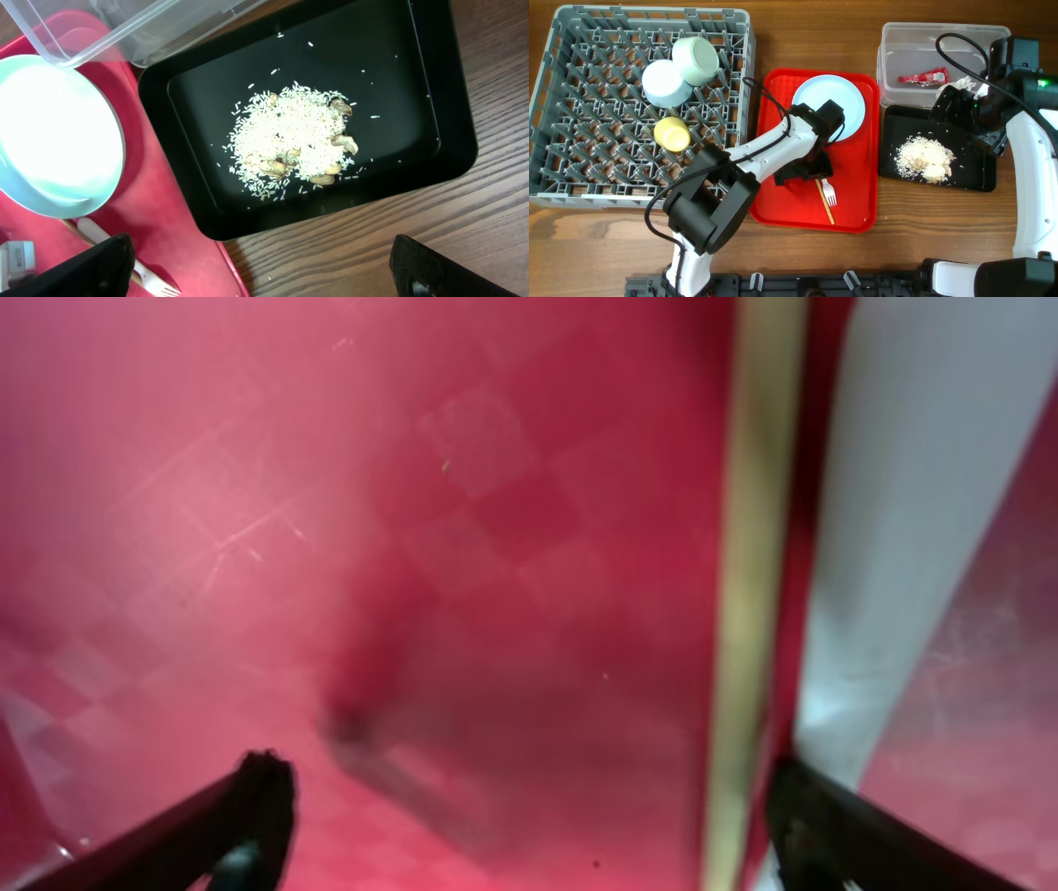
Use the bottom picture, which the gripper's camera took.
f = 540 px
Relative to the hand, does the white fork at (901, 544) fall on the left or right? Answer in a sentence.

In the photo, the white fork at (901, 544) is found to the right of the gripper.

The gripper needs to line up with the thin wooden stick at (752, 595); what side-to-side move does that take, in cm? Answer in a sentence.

The arm's lateral step to align the jaws with the thin wooden stick at (752, 595) is 3.4 cm right.

